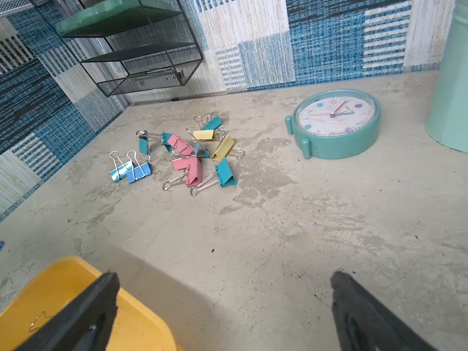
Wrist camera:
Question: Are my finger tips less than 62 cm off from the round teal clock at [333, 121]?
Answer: yep

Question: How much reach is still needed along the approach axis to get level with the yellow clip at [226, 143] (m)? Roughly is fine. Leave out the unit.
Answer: 0.34

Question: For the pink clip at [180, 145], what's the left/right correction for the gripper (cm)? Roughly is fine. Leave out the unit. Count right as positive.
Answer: -9

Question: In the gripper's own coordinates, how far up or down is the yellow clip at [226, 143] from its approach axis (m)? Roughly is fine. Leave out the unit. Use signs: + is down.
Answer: 0.08

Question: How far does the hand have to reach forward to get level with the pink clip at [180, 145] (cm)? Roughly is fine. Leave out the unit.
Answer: 36

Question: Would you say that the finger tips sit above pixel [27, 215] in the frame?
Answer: nope

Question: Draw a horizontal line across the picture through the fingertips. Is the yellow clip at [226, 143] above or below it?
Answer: above

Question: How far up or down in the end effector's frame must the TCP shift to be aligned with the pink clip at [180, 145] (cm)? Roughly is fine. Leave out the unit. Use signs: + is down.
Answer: 9

